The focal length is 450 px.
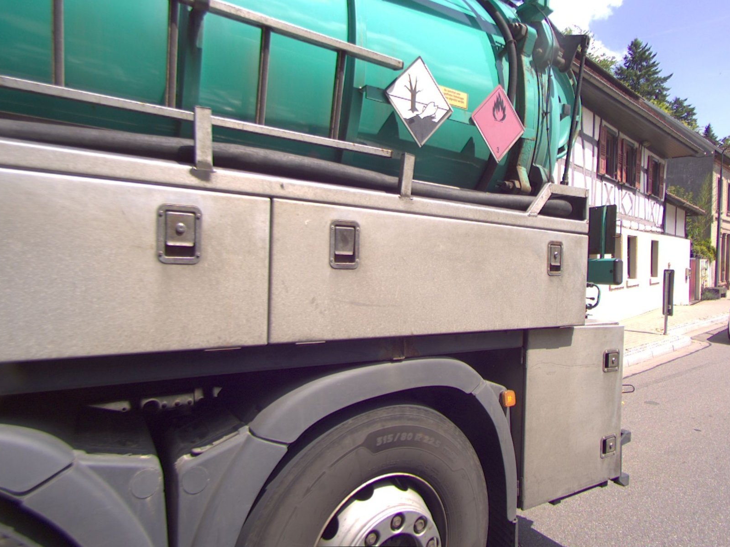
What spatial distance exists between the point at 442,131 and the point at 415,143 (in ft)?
0.62

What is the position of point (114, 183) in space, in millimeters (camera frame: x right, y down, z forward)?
(-687, -237, 1246)

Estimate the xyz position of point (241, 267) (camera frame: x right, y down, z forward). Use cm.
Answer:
(-38, -2, 140)

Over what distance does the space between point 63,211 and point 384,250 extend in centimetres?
84

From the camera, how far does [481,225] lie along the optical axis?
1599 mm

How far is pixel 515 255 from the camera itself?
1808 millimetres

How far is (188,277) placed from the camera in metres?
1.26

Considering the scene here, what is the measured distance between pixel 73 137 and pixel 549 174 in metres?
2.14

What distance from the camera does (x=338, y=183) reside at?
1.24 m

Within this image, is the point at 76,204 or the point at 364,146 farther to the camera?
the point at 364,146

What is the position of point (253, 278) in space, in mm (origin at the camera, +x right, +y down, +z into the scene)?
(-340, 14, 1378)

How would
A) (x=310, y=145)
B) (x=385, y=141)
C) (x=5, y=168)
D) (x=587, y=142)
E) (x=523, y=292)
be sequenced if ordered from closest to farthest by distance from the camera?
(x=5, y=168)
(x=310, y=145)
(x=523, y=292)
(x=385, y=141)
(x=587, y=142)

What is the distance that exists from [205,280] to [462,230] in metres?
0.92

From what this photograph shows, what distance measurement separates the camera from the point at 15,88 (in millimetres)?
1293

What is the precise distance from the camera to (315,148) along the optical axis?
58.5 inches

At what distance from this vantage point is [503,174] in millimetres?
2306

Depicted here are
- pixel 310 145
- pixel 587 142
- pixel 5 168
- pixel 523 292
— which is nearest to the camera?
pixel 5 168

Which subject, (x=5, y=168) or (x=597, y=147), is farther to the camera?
(x=597, y=147)

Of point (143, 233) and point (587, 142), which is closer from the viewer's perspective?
point (143, 233)

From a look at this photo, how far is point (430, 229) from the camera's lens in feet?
4.94

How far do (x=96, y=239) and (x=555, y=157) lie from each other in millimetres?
2172

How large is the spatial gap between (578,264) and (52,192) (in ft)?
6.51

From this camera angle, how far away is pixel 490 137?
2207 millimetres
